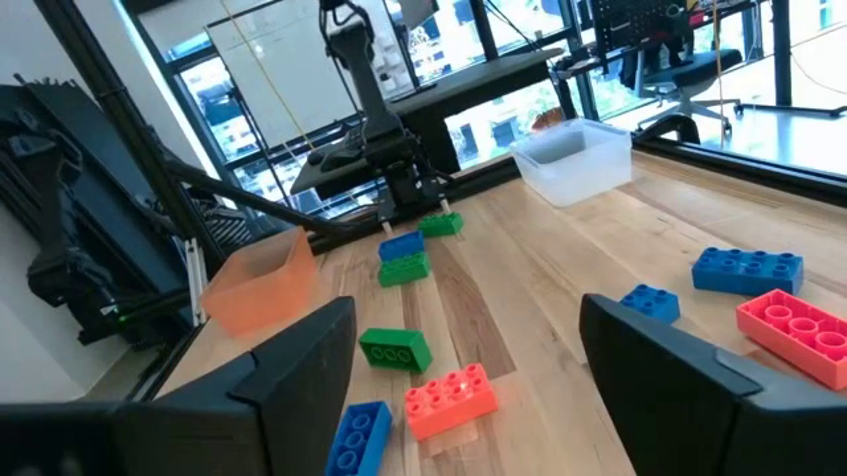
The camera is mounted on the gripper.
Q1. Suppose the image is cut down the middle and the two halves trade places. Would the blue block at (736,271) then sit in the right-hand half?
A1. no

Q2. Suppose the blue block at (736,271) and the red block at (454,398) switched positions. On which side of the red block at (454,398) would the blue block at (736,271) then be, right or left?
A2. left

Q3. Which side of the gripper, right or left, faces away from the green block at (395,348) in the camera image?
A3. right

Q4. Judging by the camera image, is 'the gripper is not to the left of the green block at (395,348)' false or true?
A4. true

